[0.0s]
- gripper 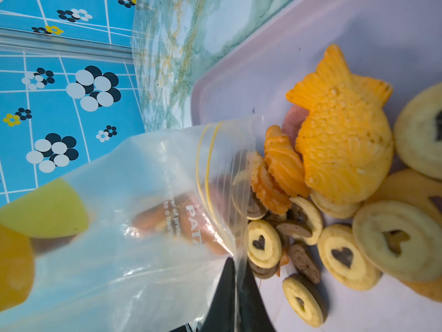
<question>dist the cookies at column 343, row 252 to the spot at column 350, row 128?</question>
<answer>6.1 cm</answer>
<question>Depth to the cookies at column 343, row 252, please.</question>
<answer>9.3 cm</answer>
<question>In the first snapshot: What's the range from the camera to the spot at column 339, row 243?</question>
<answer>9.4 cm</answer>
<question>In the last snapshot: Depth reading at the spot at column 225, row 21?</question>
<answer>17.2 cm</answer>
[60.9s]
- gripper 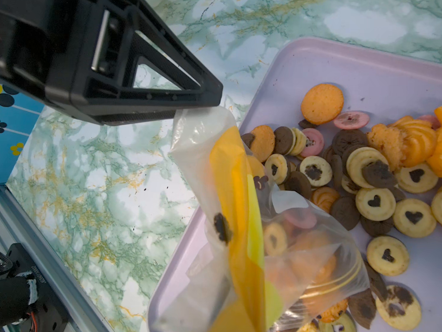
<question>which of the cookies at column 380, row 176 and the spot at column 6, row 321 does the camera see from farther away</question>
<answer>the spot at column 6, row 321</answer>
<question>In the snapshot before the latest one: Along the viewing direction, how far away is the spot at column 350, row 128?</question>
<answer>7.1 cm</answer>
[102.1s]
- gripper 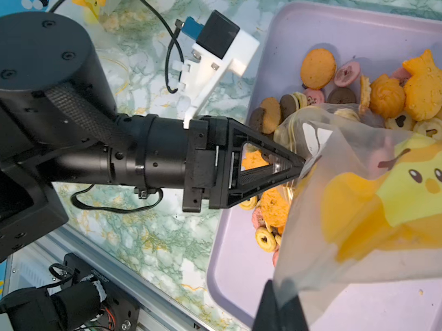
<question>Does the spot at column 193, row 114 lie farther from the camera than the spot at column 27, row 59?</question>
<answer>yes</answer>
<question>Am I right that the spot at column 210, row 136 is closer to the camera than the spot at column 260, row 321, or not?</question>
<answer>no</answer>
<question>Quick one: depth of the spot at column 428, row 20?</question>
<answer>22.2 cm</answer>
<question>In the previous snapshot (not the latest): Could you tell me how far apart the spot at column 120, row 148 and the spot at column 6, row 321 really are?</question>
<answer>29.0 cm</answer>
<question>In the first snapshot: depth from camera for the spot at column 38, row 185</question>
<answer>57.3 cm</answer>
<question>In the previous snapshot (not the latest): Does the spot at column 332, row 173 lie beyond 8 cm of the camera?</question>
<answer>yes</answer>
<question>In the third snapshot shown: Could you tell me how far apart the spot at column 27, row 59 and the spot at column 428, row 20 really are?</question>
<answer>31.7 cm</answer>
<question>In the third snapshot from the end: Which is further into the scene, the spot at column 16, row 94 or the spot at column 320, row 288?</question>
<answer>the spot at column 16, row 94</answer>
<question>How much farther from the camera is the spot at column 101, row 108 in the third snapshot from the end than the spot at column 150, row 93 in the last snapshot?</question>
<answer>19.5 cm</answer>
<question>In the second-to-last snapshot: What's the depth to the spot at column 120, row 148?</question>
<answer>33.6 cm</answer>
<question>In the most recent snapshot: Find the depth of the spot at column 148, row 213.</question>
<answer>46.2 cm</answer>
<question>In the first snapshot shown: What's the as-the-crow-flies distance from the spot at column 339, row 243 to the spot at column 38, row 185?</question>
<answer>76.4 cm</answer>
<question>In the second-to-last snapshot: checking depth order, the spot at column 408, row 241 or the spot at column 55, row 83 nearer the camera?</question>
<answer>the spot at column 55, row 83</answer>
